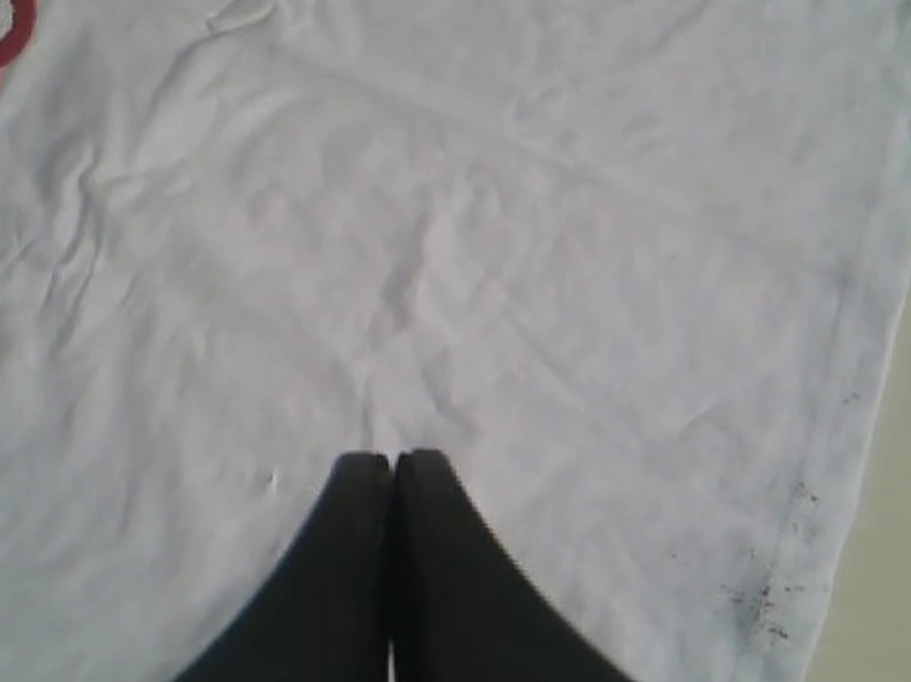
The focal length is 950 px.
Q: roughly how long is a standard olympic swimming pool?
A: about 50 metres
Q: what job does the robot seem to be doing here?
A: it may be about to handle or fold the cloth, but the gripper's just over it so it's hard to be sure.
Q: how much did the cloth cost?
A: can't tell from a photo
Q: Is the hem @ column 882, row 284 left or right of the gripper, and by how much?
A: Right: 190 mm.
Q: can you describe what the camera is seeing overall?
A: a wrinkled white cloth fills most of the view, with some dark specks near its lower right edge. two dark gripper fingers reach in from the bottom, and a bit of a red curved object shows in the top left corner. a strip of pale yellowish-green surface is visible along the right side.
